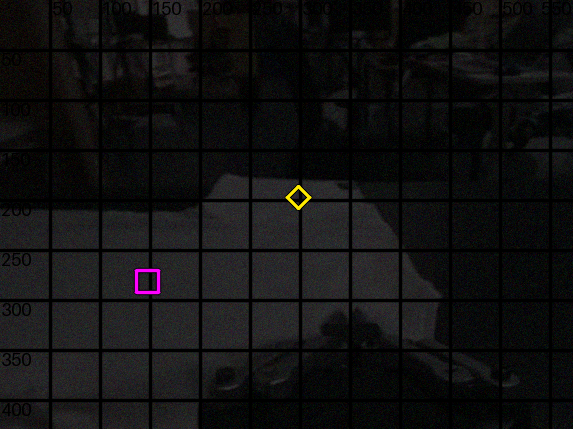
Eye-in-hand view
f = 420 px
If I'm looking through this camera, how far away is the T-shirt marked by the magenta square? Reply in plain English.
371 mm from the camera.
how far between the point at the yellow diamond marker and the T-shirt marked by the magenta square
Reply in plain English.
Best guess: 212 mm.
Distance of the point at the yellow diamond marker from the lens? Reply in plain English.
It's about 516 mm away.
